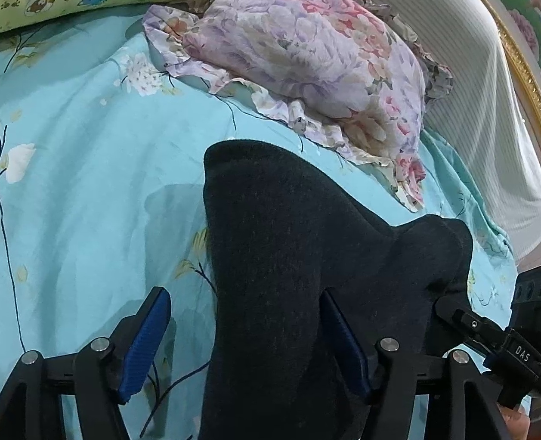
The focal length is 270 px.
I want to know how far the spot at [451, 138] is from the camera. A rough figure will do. Approximately 46 centimeters
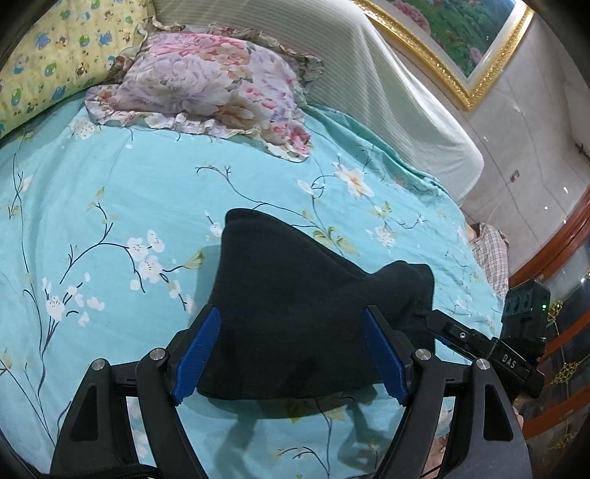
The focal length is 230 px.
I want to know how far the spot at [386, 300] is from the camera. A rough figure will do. Approximately 18 centimeters
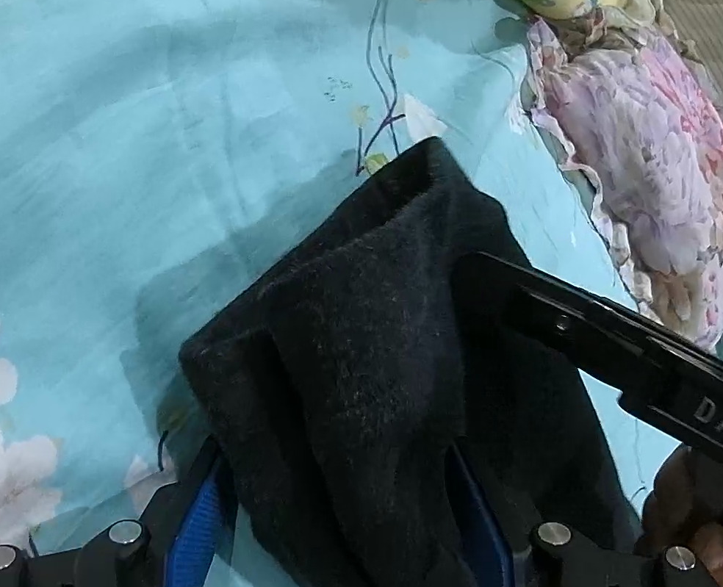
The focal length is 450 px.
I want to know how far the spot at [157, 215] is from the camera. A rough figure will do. Approximately 10 centimeters
